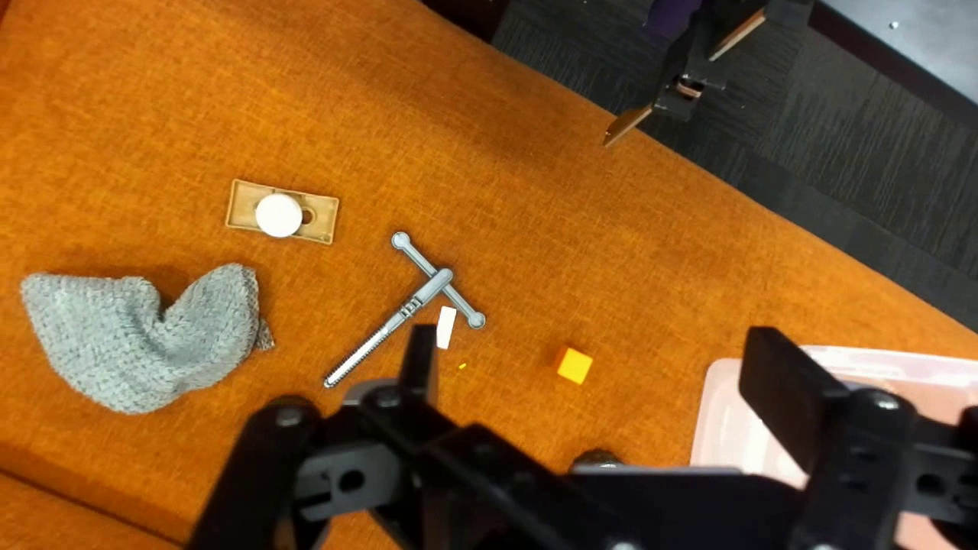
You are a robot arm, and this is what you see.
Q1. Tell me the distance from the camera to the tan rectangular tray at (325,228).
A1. 52.1 centimeters

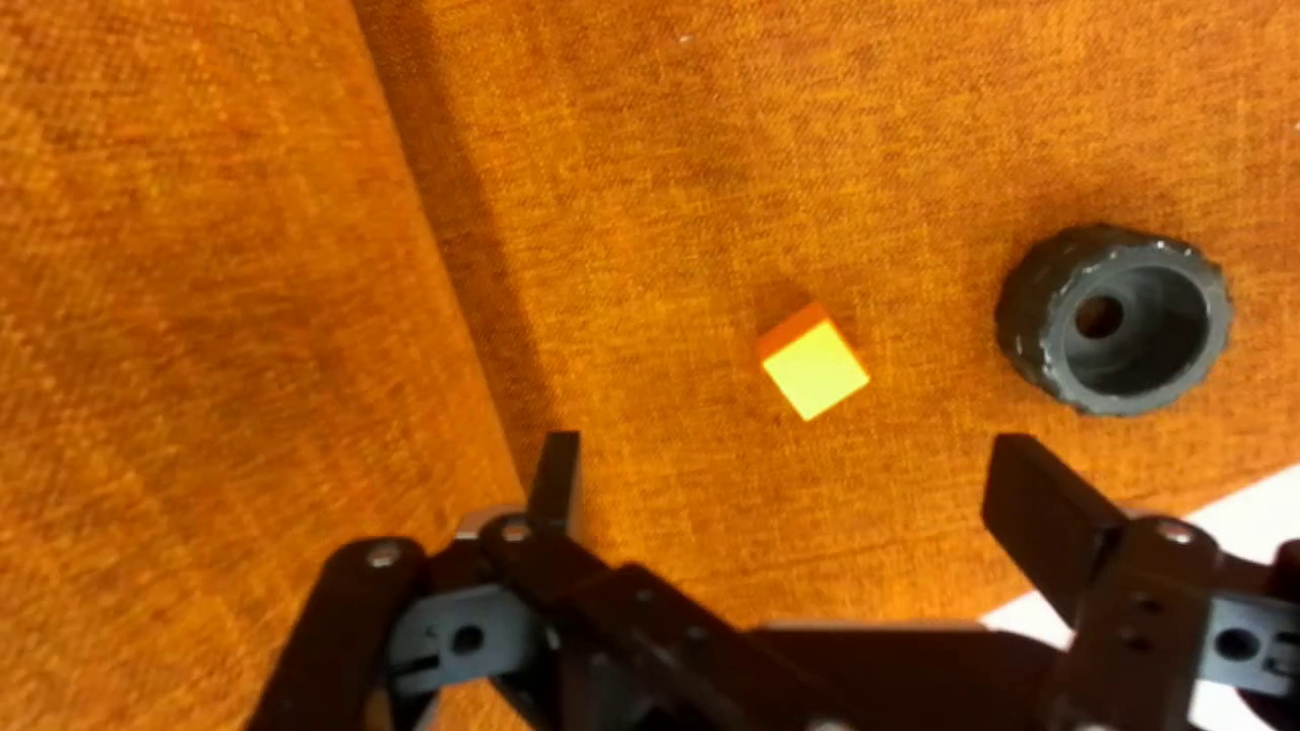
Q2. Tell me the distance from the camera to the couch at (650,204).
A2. 24.8 centimeters

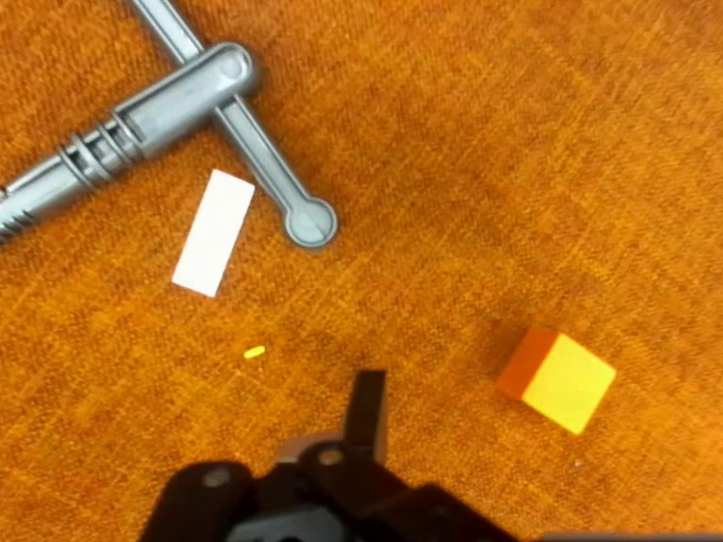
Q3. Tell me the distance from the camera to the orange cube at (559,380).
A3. 20.4 centimeters

